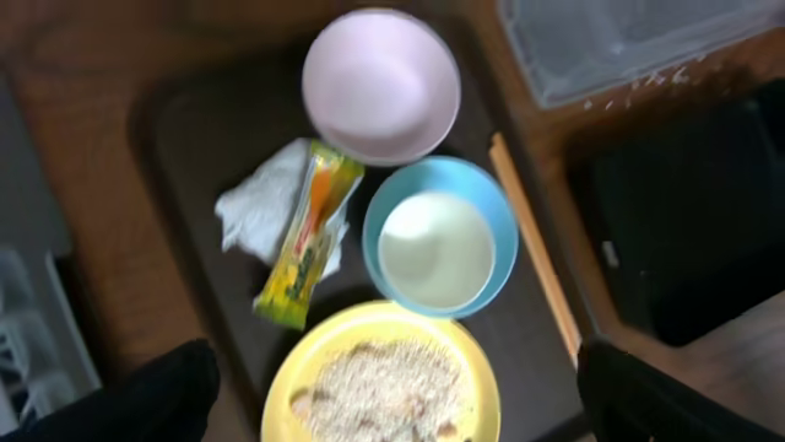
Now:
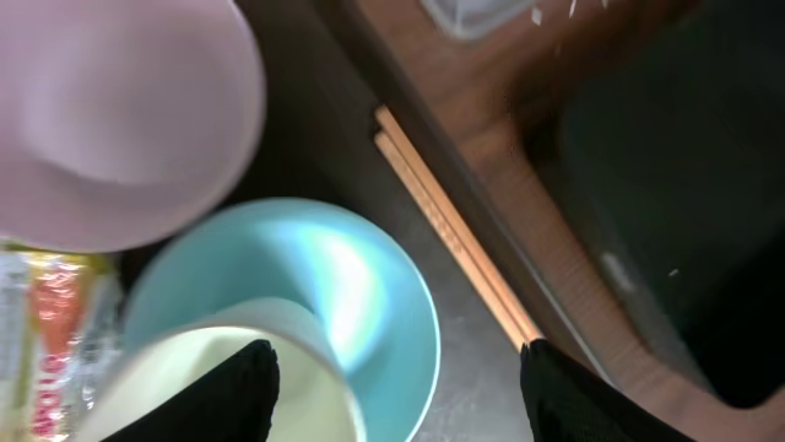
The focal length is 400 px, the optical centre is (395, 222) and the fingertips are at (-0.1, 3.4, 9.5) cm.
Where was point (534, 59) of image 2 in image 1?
[581, 128]
